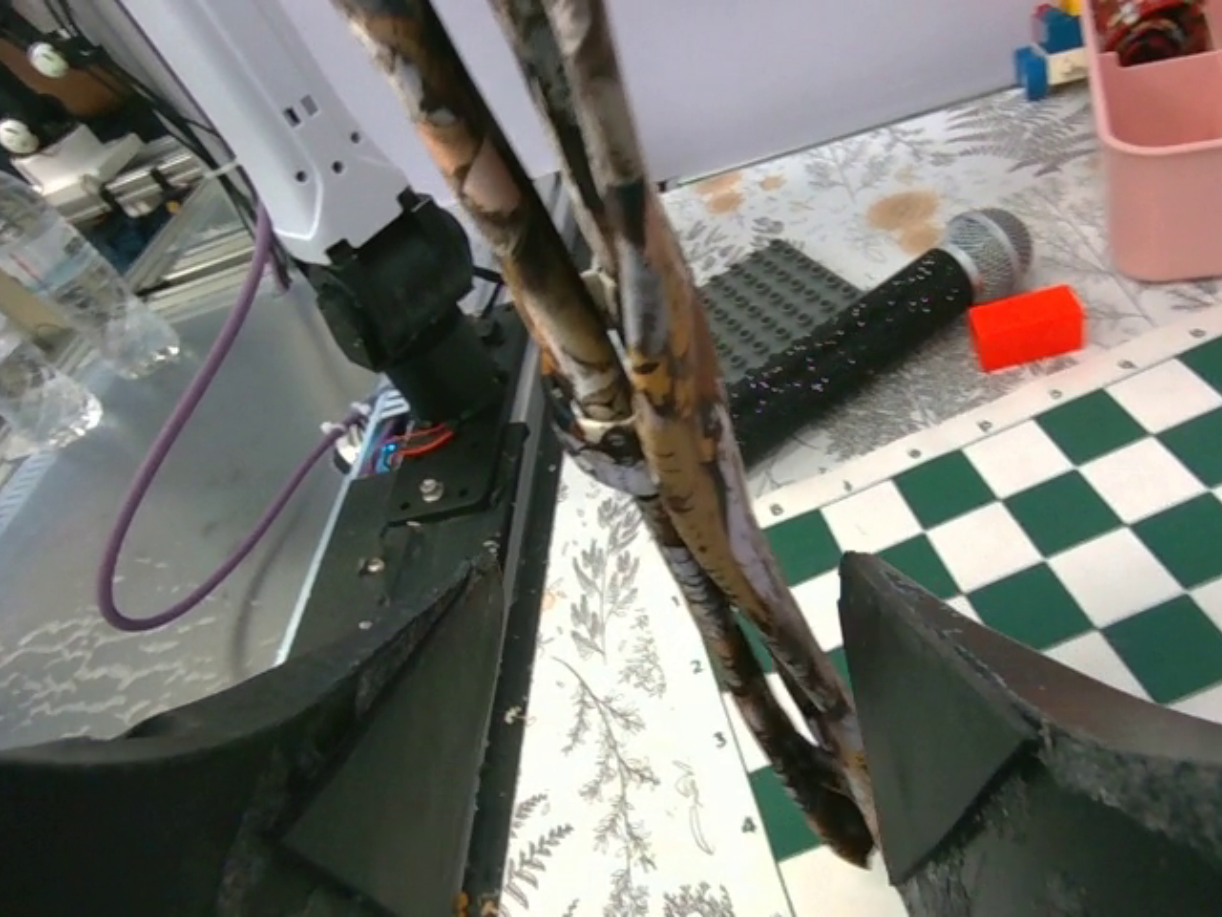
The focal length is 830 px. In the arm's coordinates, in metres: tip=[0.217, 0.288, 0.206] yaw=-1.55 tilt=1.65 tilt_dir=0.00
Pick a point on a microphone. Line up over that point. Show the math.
Microphone: at (965, 272)
Where the gripper would land: (852, 906)
Error right in the image ≈ 0.109 m
Error up in the image ≈ 0.285 m
Image right, in the arm's axes = (cos(yaw), sin(yaw)) = (cos(-1.55), sin(-1.55)) = (0.021, -1.000)
Image up, in the arm's axes = (-sin(yaw), cos(yaw)) = (1.000, 0.021)
Move = error right × image right + error up × image up = 0.109 × (0.021, -1.000) + 0.285 × (1.000, 0.021) = (0.287, -0.103) m
Goal = tip + move = (0.217, 0.288) + (0.287, -0.103) = (0.504, 0.185) m
Length of the move = √(0.287² + (-0.103)²) = 0.305 m
Already lined up (within 0.02 m)? 0.305 ≥ 0.02, so no
